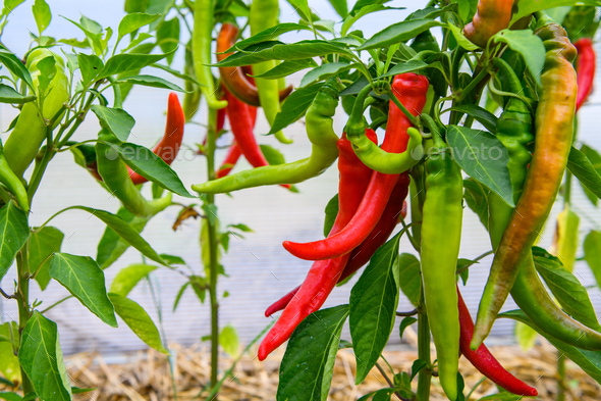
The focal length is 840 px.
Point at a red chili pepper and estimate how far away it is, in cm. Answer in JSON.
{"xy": [377, 183], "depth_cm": 52.8}
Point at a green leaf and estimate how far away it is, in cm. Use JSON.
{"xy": [374, 307], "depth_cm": 53.2}
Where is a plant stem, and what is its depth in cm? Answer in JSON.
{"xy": [213, 248], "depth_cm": 80.7}
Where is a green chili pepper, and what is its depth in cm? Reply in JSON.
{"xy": [296, 167], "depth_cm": 55.8}
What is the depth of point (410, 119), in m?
0.51
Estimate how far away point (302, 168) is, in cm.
55.8
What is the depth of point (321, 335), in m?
0.56
